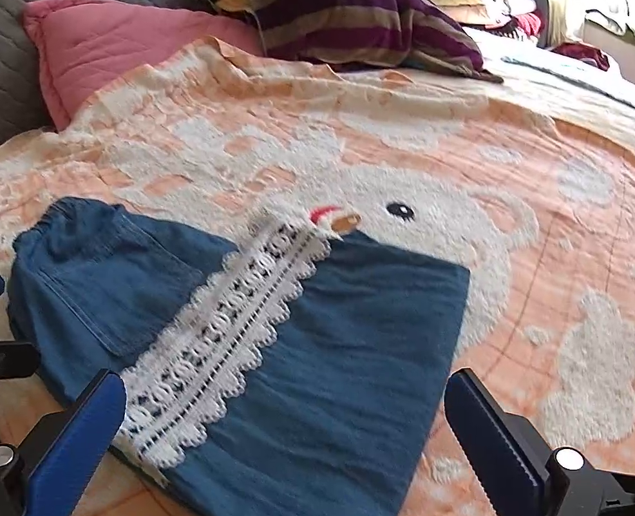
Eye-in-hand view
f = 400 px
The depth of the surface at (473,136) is 550 millimeters.
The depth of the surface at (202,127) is 567 millimeters.
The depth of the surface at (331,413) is 208 millimeters.
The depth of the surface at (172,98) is 630 millimeters.
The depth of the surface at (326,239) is 289 millimeters.
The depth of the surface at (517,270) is 336 millimeters.
